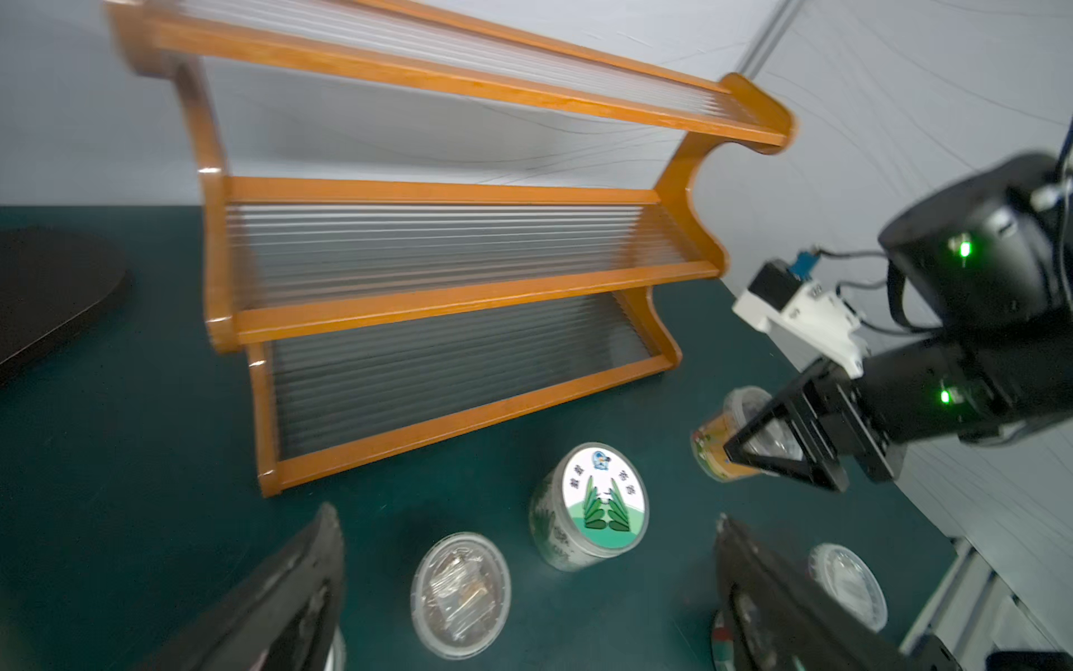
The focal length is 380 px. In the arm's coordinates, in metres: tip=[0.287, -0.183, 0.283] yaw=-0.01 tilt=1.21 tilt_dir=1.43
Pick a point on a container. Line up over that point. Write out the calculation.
Container: pixel (590, 499)
Going straight down, the gripper lands at: (427, 622)
Error right in the image ≈ 0.116 m
Error up in the image ≈ 0.077 m
Image right, in the arm's axes = (cos(yaw), sin(yaw)) = (cos(-0.01), sin(-0.01)) = (1.000, -0.010)
Image up, in the arm's axes = (-sin(yaw), cos(yaw)) = (0.010, 1.000)
Move = error right × image right + error up × image up = 0.116 × (1.000, -0.010) + 0.077 × (0.010, 1.000) = (0.117, 0.076) m
Target = tip + move = (0.287, -0.183) + (0.117, 0.076) = (0.404, -0.107) m
Length of the move = √(0.117² + 0.076²) = 0.140 m
Already lined up (within 0.02 m)? 0.140 ≥ 0.02, so no
